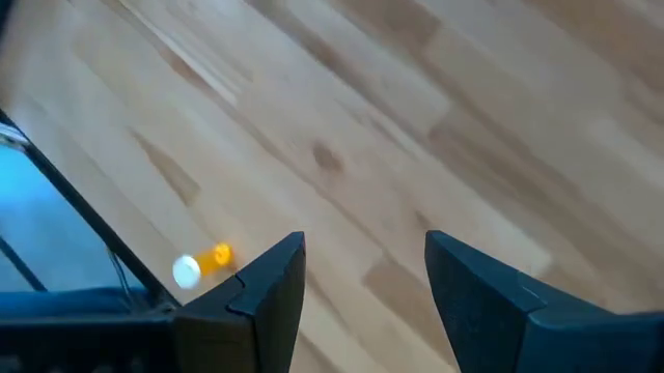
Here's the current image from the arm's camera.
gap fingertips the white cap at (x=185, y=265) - 254 millimeters.
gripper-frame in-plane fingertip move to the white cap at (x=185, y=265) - Left by 152 millimeters and down by 120 millimeters.
